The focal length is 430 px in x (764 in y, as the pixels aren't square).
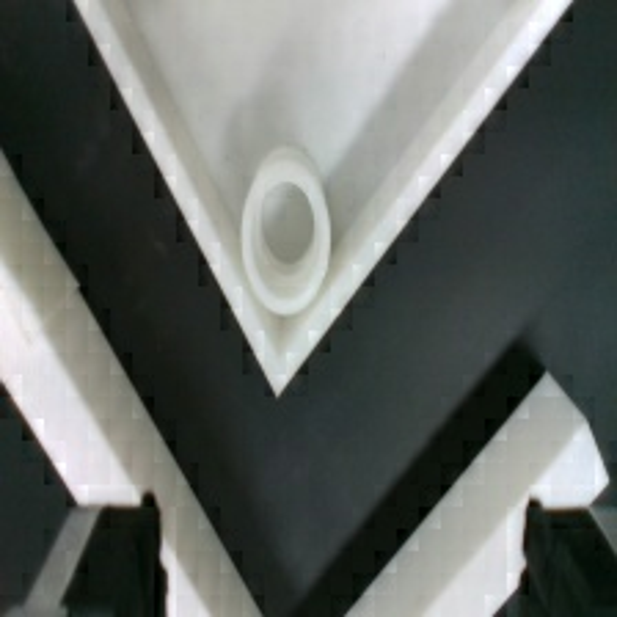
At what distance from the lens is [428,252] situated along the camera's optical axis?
0.628 feet

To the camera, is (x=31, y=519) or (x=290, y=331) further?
(x=31, y=519)

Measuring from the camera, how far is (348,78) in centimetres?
17.4

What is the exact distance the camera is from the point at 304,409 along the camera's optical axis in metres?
0.202

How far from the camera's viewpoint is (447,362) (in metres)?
0.201

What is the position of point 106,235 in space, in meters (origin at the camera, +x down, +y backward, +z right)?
(-0.016, -0.185, -0.088)

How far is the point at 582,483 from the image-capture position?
17.9 cm

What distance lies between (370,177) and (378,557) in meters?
0.107

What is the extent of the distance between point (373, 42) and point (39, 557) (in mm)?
203

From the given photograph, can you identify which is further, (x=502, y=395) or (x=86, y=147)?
(x=502, y=395)

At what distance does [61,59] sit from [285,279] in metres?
0.101

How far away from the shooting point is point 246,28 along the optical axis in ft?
0.556

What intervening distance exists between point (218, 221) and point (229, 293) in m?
0.017

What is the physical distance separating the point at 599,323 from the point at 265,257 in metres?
0.154

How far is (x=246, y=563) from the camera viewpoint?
0.702ft

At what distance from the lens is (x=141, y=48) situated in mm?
163

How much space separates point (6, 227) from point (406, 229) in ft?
0.522

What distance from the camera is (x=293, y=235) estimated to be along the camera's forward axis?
0.183 meters

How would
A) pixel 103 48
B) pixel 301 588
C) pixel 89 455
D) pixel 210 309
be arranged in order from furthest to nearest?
1. pixel 301 588
2. pixel 210 309
3. pixel 89 455
4. pixel 103 48

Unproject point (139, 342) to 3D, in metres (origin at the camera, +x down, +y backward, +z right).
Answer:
(0.010, -0.193, -0.077)

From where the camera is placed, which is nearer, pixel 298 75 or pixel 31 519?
pixel 298 75

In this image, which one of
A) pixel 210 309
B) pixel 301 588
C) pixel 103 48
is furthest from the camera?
pixel 301 588

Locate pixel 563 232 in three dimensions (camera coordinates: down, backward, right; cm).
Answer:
(-1.8, -19.3, 11.0)
